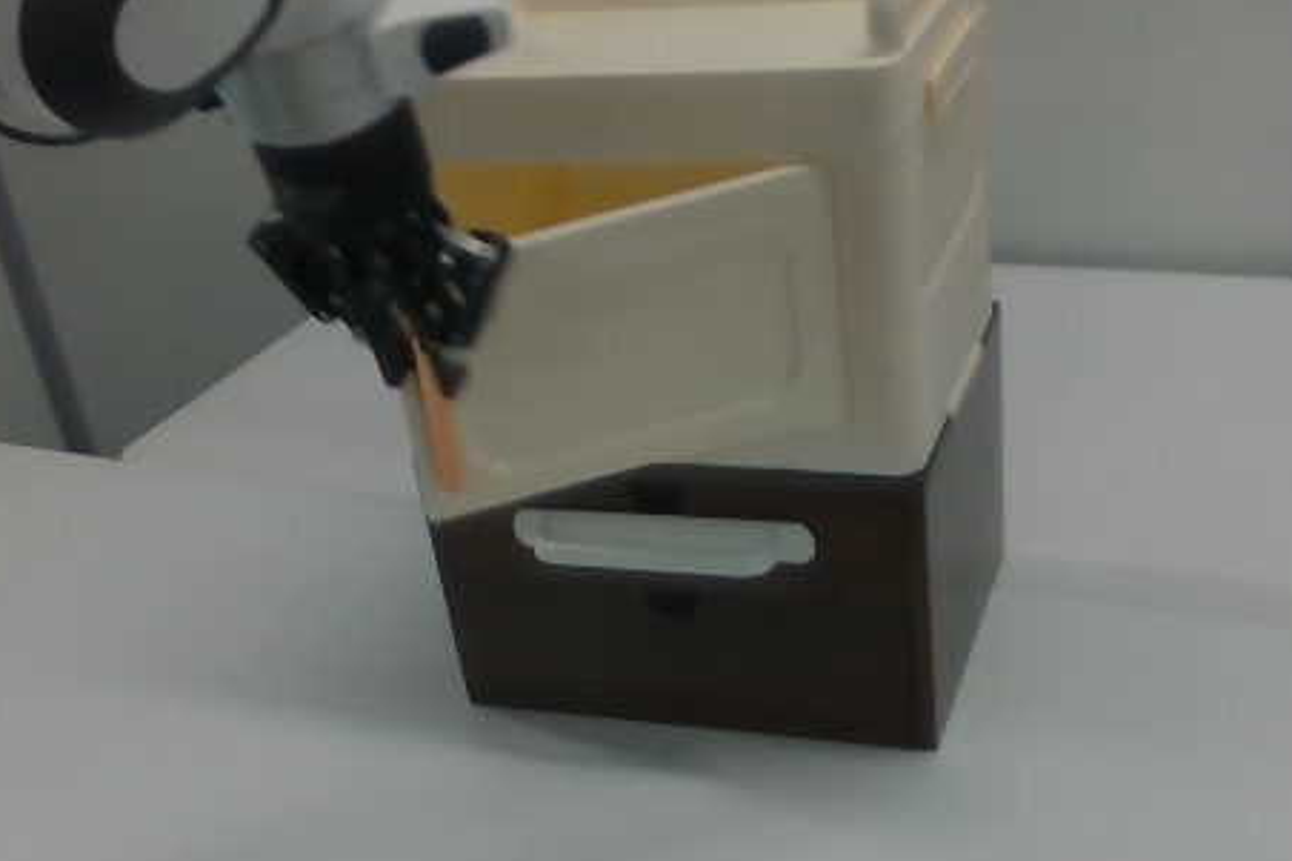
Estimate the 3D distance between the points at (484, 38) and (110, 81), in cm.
18.5
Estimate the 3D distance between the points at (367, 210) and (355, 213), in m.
0.005
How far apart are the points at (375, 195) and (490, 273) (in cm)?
6.7
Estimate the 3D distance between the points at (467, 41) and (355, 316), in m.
0.172
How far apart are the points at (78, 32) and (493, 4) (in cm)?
19.9
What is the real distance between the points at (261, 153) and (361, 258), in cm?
8.2
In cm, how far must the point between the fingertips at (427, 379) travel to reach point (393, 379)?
1.8
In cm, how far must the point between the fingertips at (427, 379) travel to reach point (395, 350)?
2.3
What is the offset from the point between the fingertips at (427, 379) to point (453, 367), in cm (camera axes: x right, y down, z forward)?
1.7, -0.2, -2.7
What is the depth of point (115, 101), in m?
0.638
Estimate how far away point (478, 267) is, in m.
0.815
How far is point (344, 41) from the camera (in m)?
0.718
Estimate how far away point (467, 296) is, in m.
0.833
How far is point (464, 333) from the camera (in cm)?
85.7
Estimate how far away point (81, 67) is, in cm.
62.5
